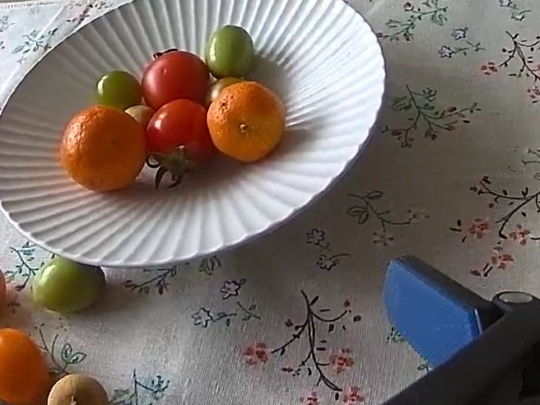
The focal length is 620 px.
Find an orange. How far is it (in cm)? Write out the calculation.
Location: (244, 120)
Endpoints: (218, 149), (274, 93)
Span in pixels = sqrt((274 - 218)**2 + (149 - 93)**2) = 79 px
Physical span ~ 3.6 cm
Distance from the camera = focal length * physical span / span in pixels = 620 * 3.6 / 79 = 28.3 cm
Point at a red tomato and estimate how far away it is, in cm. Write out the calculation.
Location: (175, 76)
Endpoints: (141, 83), (207, 72)
Span in pixels = sqrt((207 - 141)**2 + (83 - 72)**2) = 67 px
Physical span ~ 3.6 cm
Distance from the camera = focal length * physical span / span in pixels = 620 * 3.6 / 67 = 33.3 cm
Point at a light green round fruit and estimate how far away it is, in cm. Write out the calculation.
Location: (65, 283)
Endpoints: (33, 277), (100, 296)
Span in pixels = sqrt((100 - 33)**2 + (296 - 277)**2) = 70 px
Physical span ~ 3.2 cm
Distance from the camera = focal length * physical span / span in pixels = 620 * 3.2 / 70 = 28.3 cm
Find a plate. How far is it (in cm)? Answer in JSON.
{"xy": [317, 53], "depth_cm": 31.7}
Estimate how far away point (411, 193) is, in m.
0.278
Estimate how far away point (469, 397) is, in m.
0.061
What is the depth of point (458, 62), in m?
0.330
